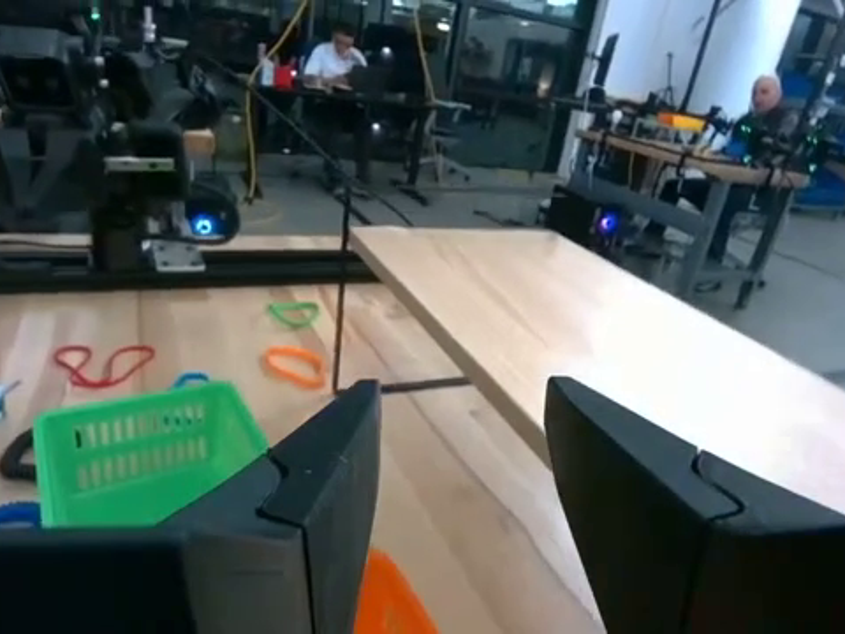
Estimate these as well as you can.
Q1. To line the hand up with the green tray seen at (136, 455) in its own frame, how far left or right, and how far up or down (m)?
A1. It's 0.189m to the left and 0.152m down in the gripper's frame.

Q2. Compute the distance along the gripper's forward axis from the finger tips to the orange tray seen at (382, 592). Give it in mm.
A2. Close to 103mm.

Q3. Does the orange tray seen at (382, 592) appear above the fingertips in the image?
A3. Nope.

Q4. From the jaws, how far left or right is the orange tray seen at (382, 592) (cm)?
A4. Something like 2.8cm to the left.

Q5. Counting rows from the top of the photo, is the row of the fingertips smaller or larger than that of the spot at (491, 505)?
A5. The row number is smaller for the fingertips.

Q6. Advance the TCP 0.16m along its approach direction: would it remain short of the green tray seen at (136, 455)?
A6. Yep.

